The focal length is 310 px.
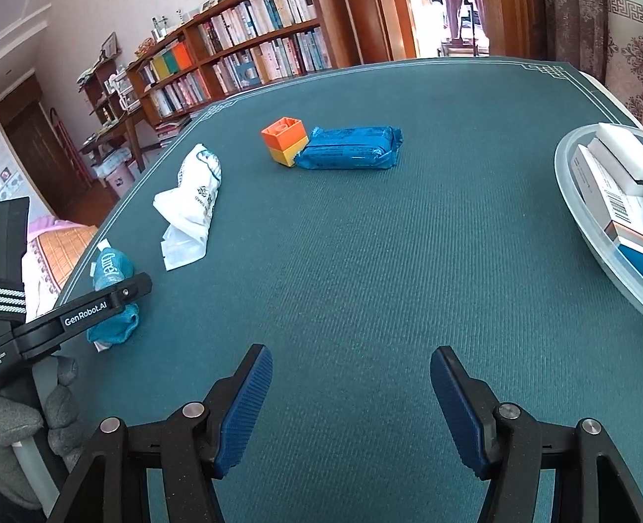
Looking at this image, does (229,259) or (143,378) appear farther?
(229,259)

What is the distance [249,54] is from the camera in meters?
1.260

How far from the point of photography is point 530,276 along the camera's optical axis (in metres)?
0.150

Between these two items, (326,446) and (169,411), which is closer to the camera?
(326,446)

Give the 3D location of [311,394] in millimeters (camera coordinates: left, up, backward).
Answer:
(6, -71, -152)

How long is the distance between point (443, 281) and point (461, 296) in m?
0.015

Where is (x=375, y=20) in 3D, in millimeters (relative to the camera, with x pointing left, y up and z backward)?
(-209, 1086, -1036)

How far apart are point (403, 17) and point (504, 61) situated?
2.069 meters

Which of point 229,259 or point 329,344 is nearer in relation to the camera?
point 329,344

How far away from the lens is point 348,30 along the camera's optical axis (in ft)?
3.533

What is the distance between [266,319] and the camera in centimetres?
19.3

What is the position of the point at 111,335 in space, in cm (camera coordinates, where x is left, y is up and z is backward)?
(18.1, -6.1, -20.9)

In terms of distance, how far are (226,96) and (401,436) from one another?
6.009 feet

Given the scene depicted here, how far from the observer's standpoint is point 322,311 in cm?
18.4

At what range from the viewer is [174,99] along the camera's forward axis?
5.621ft

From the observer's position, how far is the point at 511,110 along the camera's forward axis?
27.0 centimetres

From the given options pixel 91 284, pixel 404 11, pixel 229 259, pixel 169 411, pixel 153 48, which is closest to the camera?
pixel 169 411

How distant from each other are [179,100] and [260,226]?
79.29 inches

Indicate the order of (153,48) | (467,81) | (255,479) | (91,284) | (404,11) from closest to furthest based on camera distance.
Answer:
1. (255,479)
2. (91,284)
3. (467,81)
4. (153,48)
5. (404,11)

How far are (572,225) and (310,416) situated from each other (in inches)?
8.34

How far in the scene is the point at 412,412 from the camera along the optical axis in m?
0.129

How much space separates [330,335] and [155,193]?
1.209 ft

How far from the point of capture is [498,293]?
0.152m
